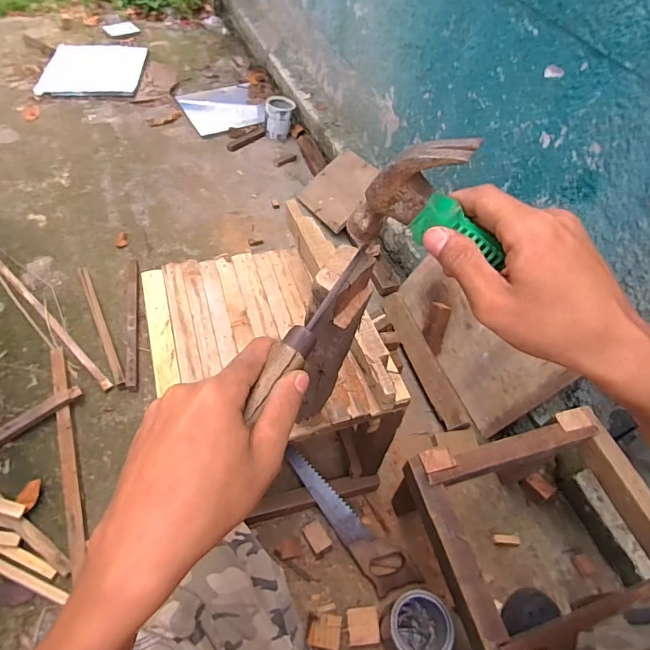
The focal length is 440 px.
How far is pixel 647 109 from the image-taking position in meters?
0.736

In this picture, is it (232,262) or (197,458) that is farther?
(232,262)

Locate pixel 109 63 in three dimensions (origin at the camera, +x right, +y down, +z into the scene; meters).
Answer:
(-0.992, -1.200, 2.031)

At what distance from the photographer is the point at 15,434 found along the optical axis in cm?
98.8

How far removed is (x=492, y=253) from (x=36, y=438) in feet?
3.614

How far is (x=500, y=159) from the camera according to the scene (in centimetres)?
104.3

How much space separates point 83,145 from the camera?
1.698 meters

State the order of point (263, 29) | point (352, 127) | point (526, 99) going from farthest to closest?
1. point (263, 29)
2. point (352, 127)
3. point (526, 99)

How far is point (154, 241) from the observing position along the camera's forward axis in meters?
1.422

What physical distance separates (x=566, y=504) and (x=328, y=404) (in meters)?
0.726

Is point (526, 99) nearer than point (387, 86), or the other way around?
point (526, 99)

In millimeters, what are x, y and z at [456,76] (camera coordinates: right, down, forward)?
(320, -607, 1103)

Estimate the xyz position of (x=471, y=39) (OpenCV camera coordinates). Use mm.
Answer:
(331, -647, 1024)

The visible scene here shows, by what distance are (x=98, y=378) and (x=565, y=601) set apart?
1173 mm

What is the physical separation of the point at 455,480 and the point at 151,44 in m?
2.504

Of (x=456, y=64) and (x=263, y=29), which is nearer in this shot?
(x=456, y=64)

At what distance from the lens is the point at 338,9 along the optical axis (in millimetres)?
1526

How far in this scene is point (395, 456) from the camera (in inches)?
41.75

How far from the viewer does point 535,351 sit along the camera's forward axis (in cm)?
25.4

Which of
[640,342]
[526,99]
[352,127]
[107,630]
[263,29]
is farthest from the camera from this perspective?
[263,29]

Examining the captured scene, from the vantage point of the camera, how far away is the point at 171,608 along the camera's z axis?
410 millimetres

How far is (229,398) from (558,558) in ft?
3.434

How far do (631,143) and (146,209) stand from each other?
135.7cm
